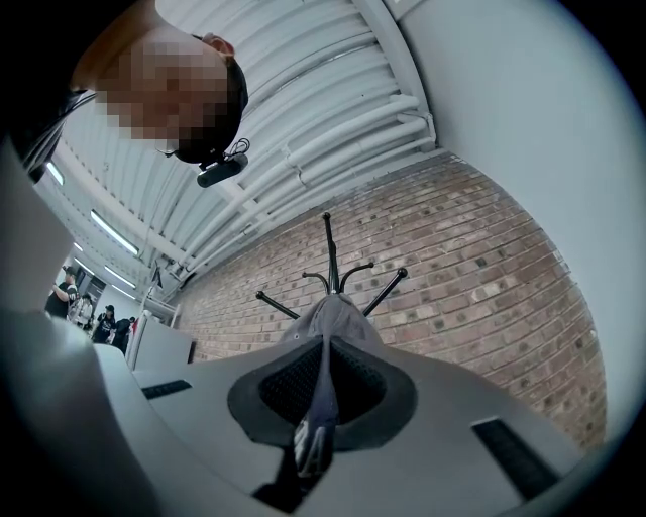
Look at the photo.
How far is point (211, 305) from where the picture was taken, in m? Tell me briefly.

Looking through the camera, point (211, 305) is about 1.377 meters away.

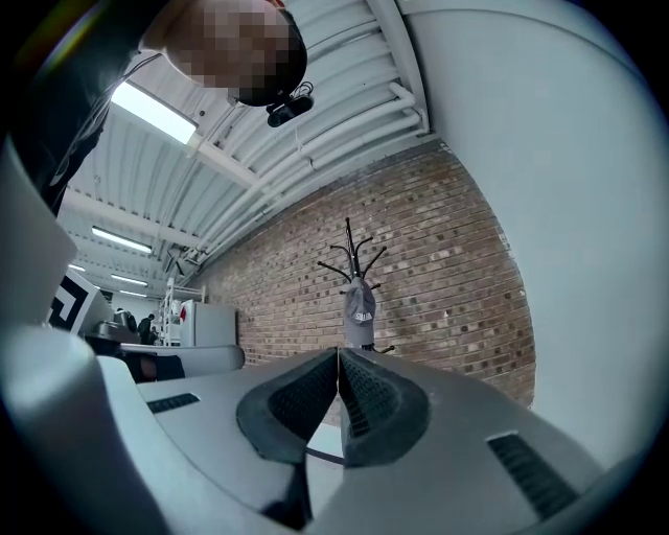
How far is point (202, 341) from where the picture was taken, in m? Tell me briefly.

Looking through the camera, point (202, 341) is about 1.276 meters away.

